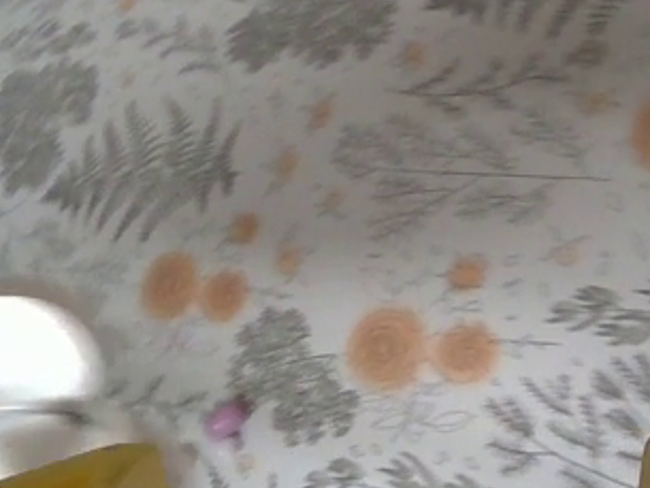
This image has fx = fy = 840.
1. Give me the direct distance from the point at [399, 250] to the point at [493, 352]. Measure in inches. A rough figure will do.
3 in
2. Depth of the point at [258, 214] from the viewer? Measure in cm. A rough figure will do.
48 cm
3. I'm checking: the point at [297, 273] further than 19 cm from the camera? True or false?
true
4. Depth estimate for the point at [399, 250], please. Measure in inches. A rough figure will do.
17 in
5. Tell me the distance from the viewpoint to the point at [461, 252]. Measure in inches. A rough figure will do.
16 in
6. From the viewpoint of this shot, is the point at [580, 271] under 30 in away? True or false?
true
